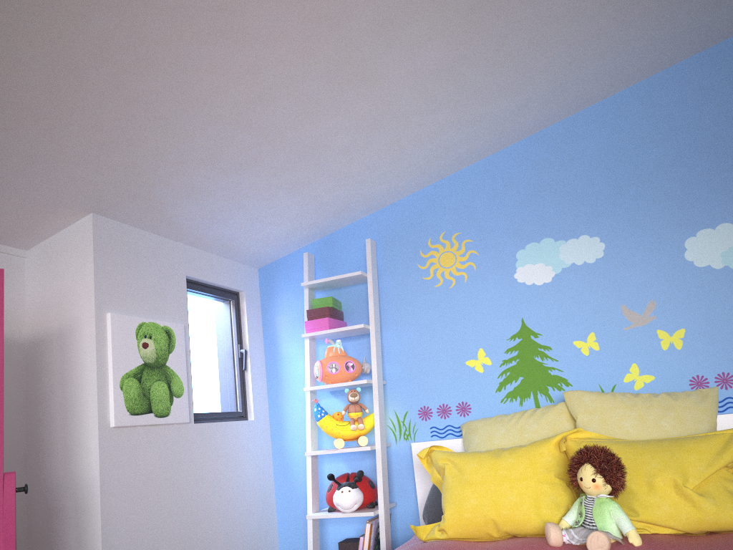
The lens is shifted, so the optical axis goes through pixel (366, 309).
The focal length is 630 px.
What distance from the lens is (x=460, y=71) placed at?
2382mm

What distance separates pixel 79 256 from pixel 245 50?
1116 millimetres

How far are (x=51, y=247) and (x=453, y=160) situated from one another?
1.83 meters

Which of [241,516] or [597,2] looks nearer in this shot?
[597,2]

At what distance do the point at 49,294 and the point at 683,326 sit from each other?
264 cm

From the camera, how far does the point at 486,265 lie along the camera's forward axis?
310 centimetres

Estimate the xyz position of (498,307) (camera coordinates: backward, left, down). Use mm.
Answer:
(-3046, -635, -11)

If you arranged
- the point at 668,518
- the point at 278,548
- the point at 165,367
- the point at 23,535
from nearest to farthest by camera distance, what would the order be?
the point at 668,518
the point at 23,535
the point at 165,367
the point at 278,548

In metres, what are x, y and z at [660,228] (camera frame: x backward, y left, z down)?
(-2.81, -1.30, -0.36)

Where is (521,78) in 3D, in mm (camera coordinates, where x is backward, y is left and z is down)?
(-2570, -628, -938)

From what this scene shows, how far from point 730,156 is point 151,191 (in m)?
2.44

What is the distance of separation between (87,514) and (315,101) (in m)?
1.71

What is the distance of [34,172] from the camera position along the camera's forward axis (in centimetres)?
214

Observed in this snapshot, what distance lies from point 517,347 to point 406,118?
3.86ft

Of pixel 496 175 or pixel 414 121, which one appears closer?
pixel 414 121

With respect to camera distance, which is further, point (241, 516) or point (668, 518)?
point (241, 516)

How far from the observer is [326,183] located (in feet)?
9.48

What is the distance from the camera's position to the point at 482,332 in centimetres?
306

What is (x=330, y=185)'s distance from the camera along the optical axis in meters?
2.92

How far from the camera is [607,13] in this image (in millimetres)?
2336

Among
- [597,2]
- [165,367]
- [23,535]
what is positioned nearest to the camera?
[597,2]

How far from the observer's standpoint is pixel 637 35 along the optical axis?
8.34 feet

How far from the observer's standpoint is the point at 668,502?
2013 millimetres
